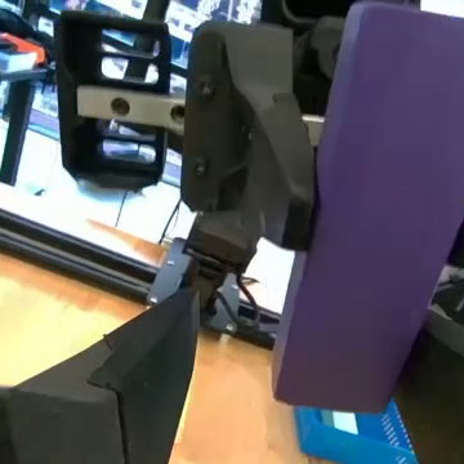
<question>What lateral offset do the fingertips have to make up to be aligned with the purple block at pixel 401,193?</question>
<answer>About 1.7 cm right, I think.</answer>
